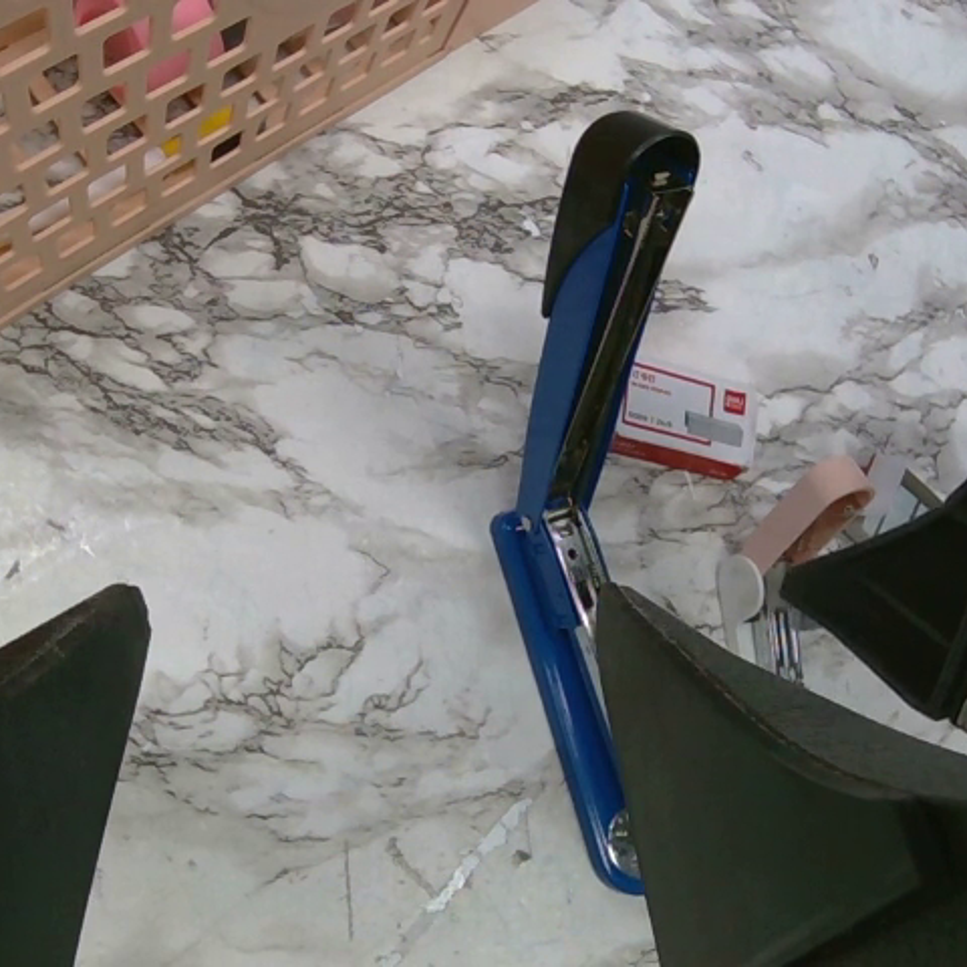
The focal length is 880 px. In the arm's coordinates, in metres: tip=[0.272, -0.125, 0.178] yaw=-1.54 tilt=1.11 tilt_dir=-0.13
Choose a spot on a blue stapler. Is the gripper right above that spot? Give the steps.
Blue stapler: at (637, 156)
Going straight down, the gripper lands at: (239, 643)
Gap right in the image ≈ 0.075 m
Gap up in the image ≈ 0.115 m
Image right, in the arm's axes = (cos(yaw), sin(yaw)) = (cos(-1.54), sin(-1.54)) = (0.031, -1.000)
Image up, in the arm's axes = (-sin(yaw), cos(yaw)) = (1.000, 0.031)
Move = gap right · image right + gap up · image up = 0.075 · (0.031, -1.000) + 0.115 · (1.000, 0.031) = (0.117, -0.071) m
Target = tip + move = (0.272, -0.125) + (0.117, -0.071) = (0.389, -0.196) m
Length of the move = √(0.117² + (-0.071)²) = 0.137 m
Lined up (within 0.02 m)? 0.137 ≥ 0.02, so no
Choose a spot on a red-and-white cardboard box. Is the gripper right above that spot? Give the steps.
Red-and-white cardboard box: at (689, 411)
Going straight down, the gripper lands at: (239, 643)
Gap right in the image ≈ 0.176 m
Gap up in the image ≈ 0.096 m
Image right, in the arm's axes = (cos(yaw), sin(yaw)) = (cos(-1.54), sin(-1.54)) = (0.031, -1.000)
Image up, in the arm's axes = (-sin(yaw), cos(yaw)) = (1.000, 0.031)
Move = gap right · image right + gap up · image up = 0.176 · (0.031, -1.000) + 0.096 · (1.000, 0.031) = (0.101, -0.173) m
Target = tip + move = (0.272, -0.125) + (0.101, -0.173) = (0.373, -0.298) m
Length of the move = √(0.101² + (-0.173)²) = 0.200 m
Lined up (within 0.02 m)? 0.200 ≥ 0.02, so no
